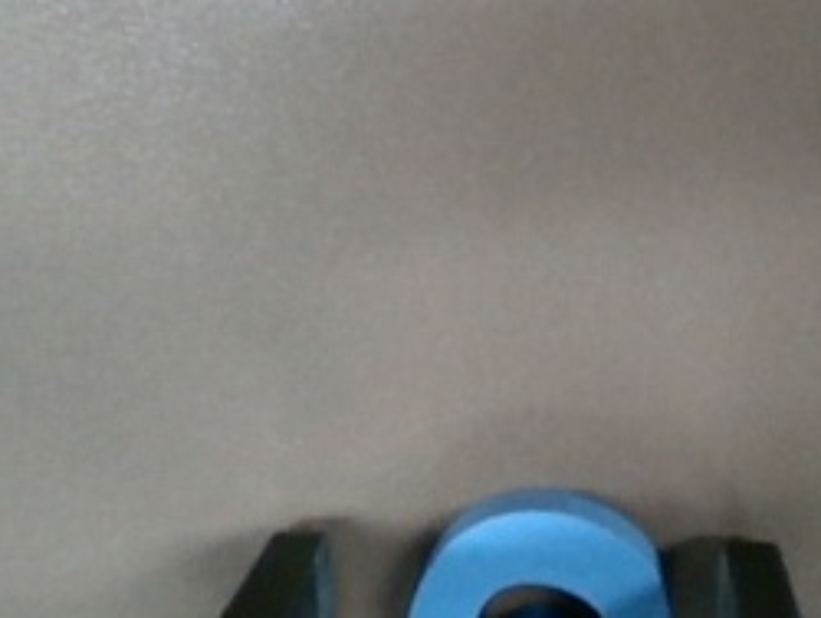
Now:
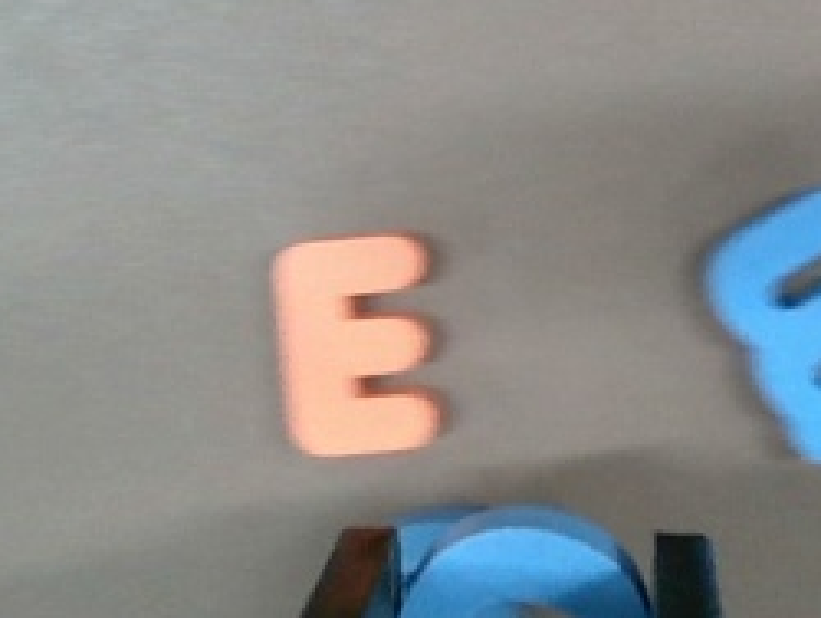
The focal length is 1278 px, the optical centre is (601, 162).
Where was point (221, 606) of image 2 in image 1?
out of view
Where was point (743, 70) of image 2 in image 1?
out of view
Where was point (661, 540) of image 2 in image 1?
on the gripper
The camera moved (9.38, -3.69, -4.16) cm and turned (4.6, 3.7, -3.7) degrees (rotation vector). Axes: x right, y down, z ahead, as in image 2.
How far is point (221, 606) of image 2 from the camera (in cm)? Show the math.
Same point in image 1: out of view, so can't triangulate
Depth ≈ 19.5 cm
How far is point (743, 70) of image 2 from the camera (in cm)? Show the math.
Same point in image 1: out of view, so can't triangulate
Depth ≈ 19.4 cm
